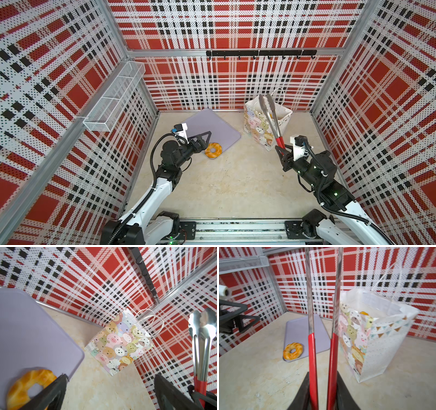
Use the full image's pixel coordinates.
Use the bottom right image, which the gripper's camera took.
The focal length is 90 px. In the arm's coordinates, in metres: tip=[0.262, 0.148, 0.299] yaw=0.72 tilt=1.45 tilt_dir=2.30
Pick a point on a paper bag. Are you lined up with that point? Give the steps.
Paper bag: pixel (374, 337)
Going straight down, the gripper lands at: (321, 378)
Error right in the picture ≈ 0.125 m
Error up in the picture ≈ 0.124 m
Picture right, in the arm's axes = (cos(yaw), sin(yaw)) = (cos(0.72), sin(0.72)) = (0.752, 0.659)
Picture up, in the arm's axes = (-sin(yaw), cos(yaw)) = (-0.659, 0.752)
Move = error right · picture right + error up · picture up = 0.125 · (0.752, 0.659) + 0.124 · (-0.659, 0.752) = (0.012, 0.176) m
Goal = tip + move = (0.262, 0.148) + (0.012, 0.176) = (0.274, 0.324) m
Length of the move = √(0.012² + 0.176²) = 0.176 m
Lined up (within 0.02 m)? 0.176 ≥ 0.02, so no
